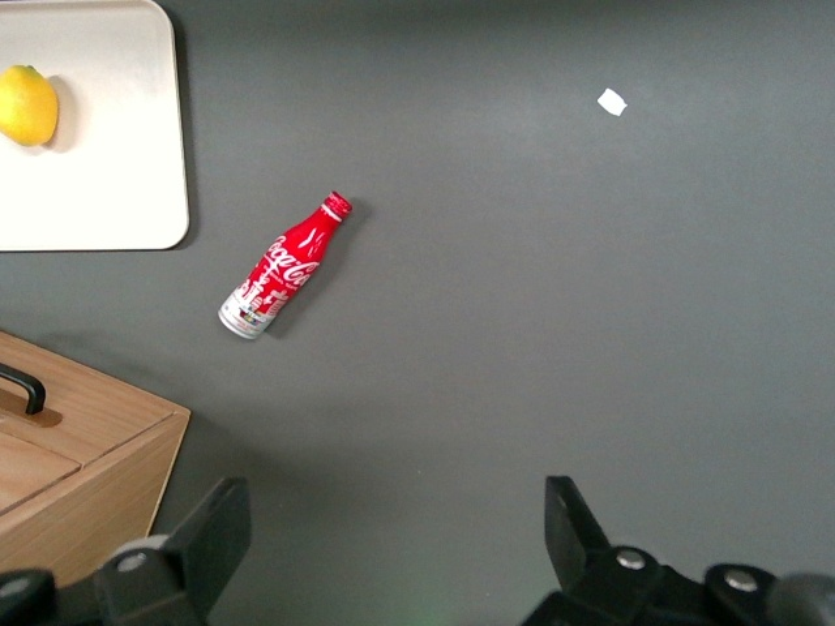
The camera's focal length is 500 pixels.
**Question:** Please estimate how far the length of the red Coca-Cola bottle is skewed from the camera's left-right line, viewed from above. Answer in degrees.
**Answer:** 47°

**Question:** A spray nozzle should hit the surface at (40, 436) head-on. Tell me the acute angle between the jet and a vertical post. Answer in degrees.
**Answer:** 89°

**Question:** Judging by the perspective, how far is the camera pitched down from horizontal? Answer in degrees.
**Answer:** 81°

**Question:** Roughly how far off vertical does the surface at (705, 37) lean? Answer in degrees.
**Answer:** 90°

